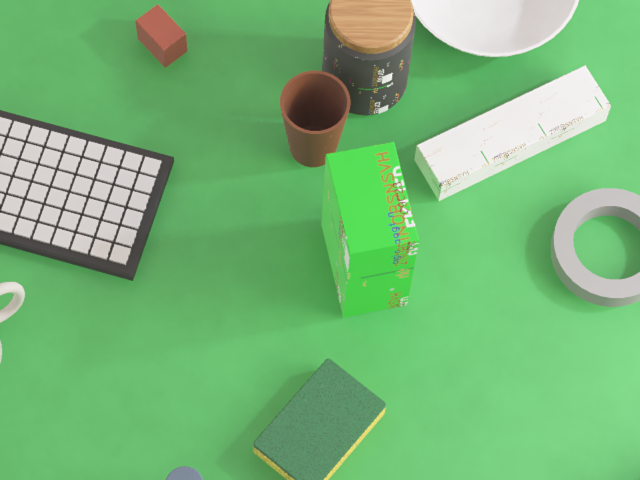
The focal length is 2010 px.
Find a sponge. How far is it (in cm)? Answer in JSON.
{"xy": [319, 425], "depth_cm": 182.5}
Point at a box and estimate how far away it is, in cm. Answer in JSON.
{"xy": [368, 229], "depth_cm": 175.2}
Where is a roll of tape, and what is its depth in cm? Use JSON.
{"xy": [569, 259], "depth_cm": 189.5}
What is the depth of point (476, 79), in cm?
199.2
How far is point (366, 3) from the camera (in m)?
1.859
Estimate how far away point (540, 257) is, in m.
1.921
